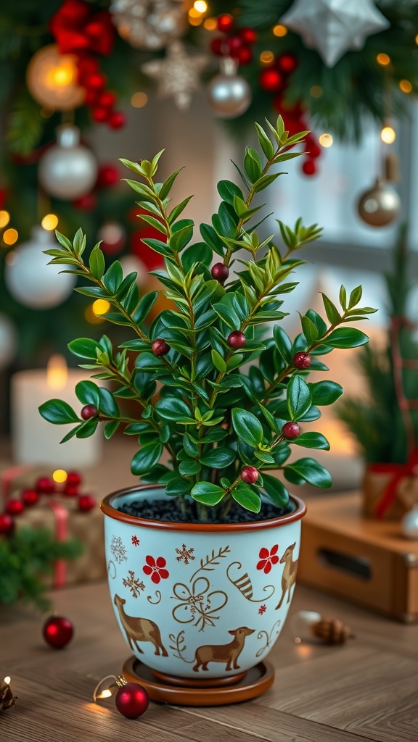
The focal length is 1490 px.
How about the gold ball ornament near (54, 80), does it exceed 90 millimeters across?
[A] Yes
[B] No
B
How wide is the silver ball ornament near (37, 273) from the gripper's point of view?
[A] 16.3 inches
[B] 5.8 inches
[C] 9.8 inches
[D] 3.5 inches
D
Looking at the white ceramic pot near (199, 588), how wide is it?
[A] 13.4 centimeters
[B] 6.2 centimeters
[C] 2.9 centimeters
A
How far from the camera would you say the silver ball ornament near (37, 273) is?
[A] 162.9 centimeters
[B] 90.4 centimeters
A
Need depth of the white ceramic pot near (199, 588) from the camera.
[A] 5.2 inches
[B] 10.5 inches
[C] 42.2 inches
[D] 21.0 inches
C
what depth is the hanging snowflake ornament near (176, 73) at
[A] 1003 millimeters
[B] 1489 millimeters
B
